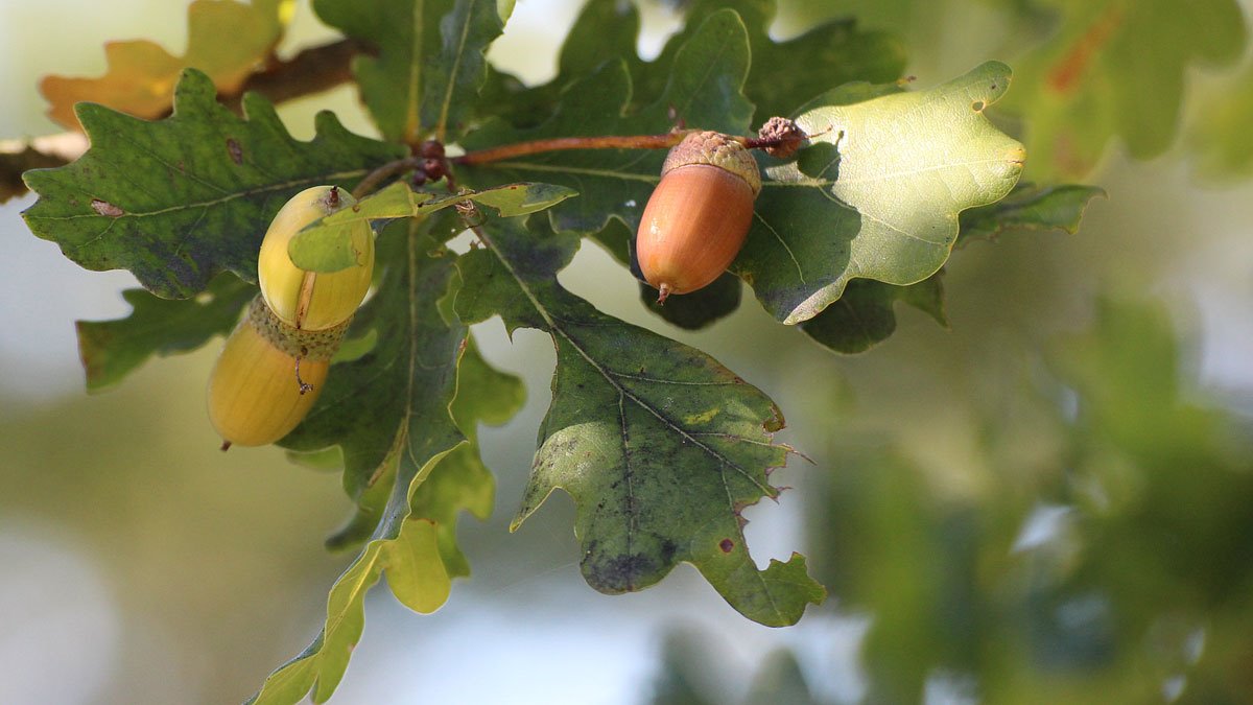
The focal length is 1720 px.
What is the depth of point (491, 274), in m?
0.286
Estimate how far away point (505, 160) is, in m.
0.312
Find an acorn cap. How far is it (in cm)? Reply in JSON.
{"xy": [714, 157], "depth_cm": 27.5}
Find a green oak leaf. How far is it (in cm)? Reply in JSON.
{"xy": [640, 436], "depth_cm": 26.6}
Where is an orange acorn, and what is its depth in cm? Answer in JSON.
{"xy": [696, 213], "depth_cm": 26.9}
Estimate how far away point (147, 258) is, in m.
0.269
